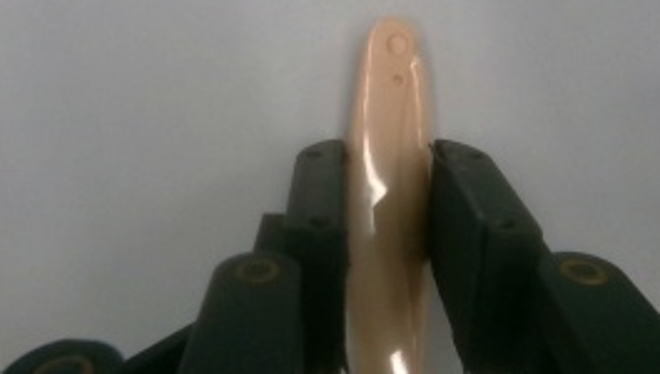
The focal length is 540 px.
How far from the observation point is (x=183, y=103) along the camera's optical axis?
11.4 cm

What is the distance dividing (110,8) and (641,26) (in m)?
0.11

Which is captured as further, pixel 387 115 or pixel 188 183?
pixel 188 183

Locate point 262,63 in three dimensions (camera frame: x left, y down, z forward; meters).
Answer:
(0.014, -0.026, 0.113)

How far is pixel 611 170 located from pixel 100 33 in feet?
0.37

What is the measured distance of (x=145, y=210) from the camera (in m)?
0.11

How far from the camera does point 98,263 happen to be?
114 mm

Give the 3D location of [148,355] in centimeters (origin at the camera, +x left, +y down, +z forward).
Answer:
(2.1, 2.0, 6.5)

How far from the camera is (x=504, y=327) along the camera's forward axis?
0.07 metres

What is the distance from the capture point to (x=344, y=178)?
0.09m

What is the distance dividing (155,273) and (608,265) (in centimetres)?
8.5

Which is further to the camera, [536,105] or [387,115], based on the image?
[536,105]

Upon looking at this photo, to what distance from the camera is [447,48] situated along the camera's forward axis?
0.11m

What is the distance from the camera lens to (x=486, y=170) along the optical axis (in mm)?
82

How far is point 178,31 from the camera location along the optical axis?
0.11 meters

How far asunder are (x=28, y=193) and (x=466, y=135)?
0.304 ft

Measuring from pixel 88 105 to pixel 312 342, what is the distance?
0.07 meters

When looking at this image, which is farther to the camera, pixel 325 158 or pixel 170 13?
pixel 170 13

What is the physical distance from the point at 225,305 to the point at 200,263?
54mm

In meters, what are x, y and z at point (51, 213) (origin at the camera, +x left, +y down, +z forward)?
(0.058, 0.005, 0.114)

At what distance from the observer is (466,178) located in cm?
7.9
